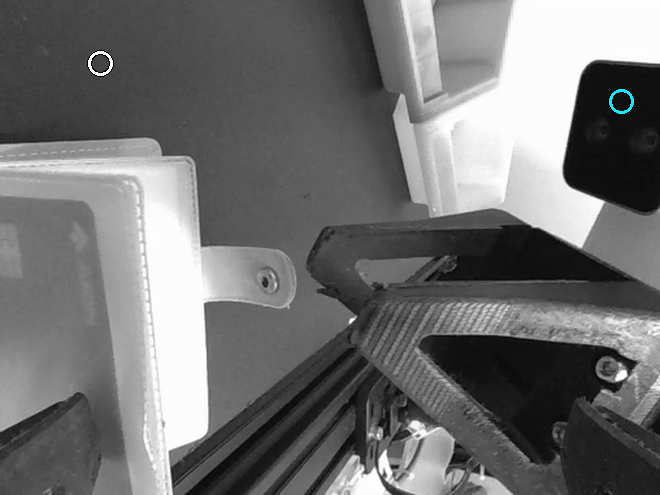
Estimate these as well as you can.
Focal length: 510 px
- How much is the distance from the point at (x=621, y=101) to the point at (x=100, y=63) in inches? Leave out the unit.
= 6.1
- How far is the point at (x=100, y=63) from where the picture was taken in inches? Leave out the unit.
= 5.9
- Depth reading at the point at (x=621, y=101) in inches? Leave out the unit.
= 5.9
